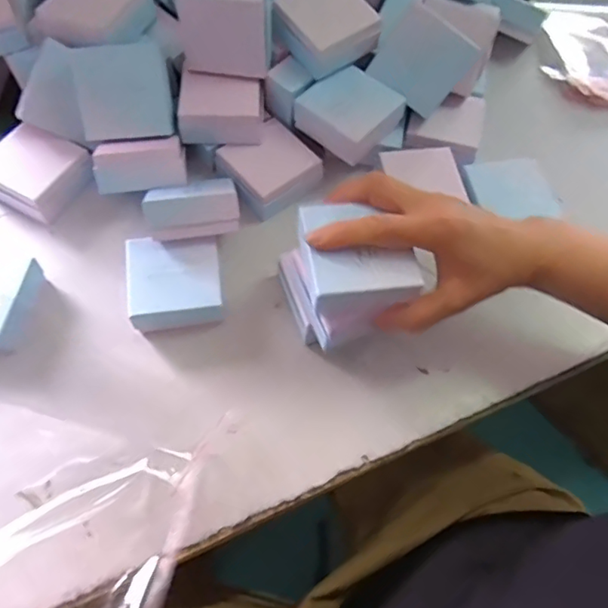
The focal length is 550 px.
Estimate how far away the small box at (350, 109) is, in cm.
52.0
